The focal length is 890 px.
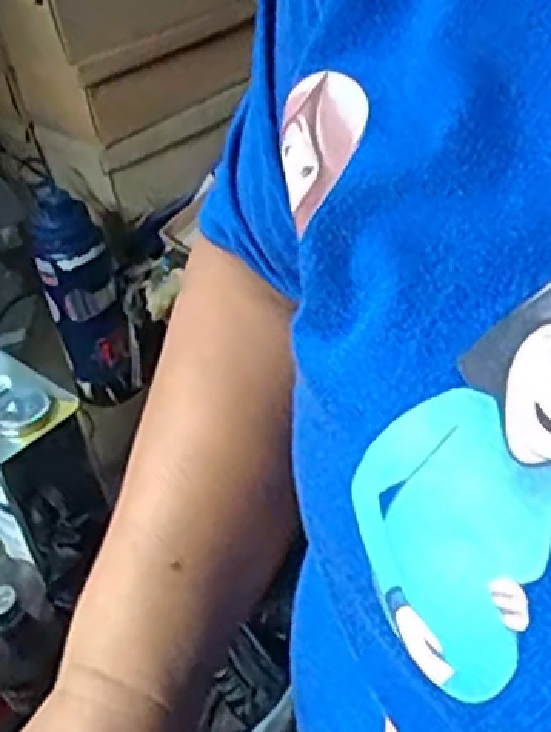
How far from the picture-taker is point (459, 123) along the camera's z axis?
0.190 metres

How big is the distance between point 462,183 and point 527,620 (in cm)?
9.0

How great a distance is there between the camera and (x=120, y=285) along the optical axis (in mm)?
1113

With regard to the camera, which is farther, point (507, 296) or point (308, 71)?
point (308, 71)

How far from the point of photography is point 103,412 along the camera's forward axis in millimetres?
1196

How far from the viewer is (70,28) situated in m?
0.998

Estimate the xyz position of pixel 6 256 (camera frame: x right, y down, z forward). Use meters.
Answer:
(-0.487, -0.200, 1.621)

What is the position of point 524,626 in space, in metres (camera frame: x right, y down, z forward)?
(0.045, 0.047, 0.160)

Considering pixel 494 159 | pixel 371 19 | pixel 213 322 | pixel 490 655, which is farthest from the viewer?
pixel 213 322

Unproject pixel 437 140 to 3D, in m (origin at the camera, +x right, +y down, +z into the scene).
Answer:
(0.035, -0.049, 0.193)

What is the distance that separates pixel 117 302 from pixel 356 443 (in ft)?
3.124

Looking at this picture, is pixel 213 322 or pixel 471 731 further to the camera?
pixel 213 322

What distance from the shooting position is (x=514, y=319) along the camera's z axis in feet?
0.582

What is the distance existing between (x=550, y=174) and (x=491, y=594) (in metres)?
0.084

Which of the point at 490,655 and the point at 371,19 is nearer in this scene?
the point at 490,655

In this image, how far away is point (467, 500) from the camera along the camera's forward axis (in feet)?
0.561

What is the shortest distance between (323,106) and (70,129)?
1.056 m

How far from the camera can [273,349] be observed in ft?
1.153

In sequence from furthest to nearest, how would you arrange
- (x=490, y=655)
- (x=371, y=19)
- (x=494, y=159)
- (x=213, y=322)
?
(x=213, y=322), (x=371, y=19), (x=494, y=159), (x=490, y=655)

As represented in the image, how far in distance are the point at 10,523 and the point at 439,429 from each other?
74.0 cm

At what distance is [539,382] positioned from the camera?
0.558 feet

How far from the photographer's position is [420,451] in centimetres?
17.9

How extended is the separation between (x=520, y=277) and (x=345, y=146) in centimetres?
5.6
